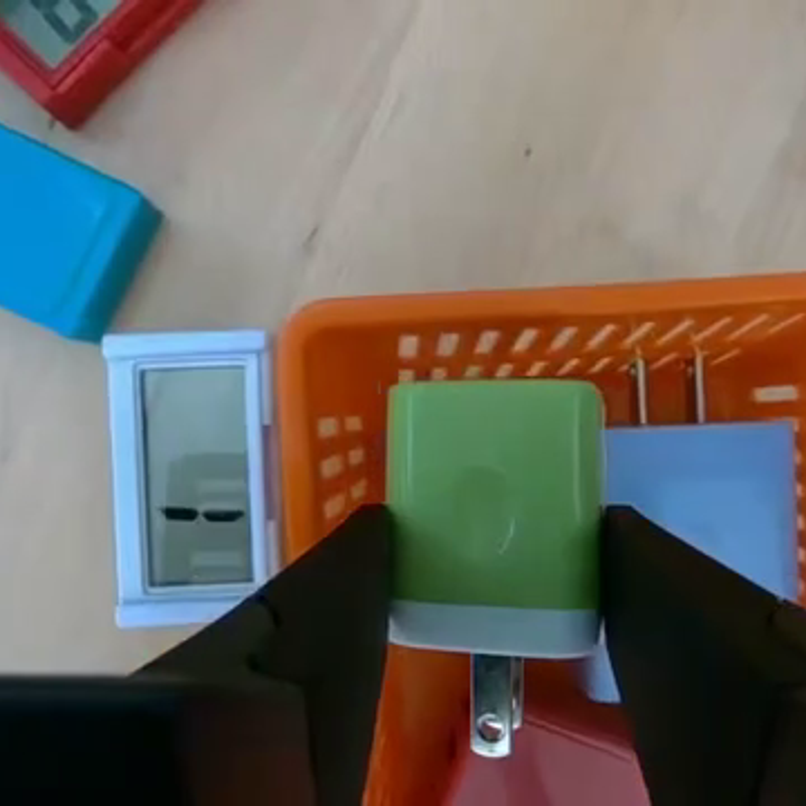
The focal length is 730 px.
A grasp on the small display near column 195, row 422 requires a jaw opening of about 2.2 cm.
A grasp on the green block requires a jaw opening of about 2.8 cm.
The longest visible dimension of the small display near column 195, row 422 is 4.7 cm.
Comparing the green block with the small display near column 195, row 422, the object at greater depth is the small display.
